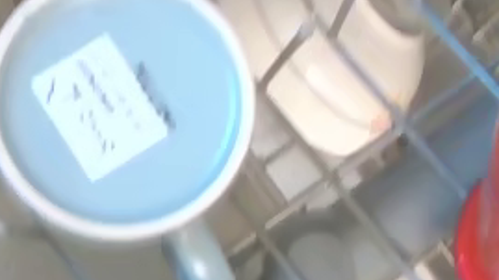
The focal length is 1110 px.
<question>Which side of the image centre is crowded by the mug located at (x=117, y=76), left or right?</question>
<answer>left</answer>
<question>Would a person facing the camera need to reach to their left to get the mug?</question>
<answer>no</answer>
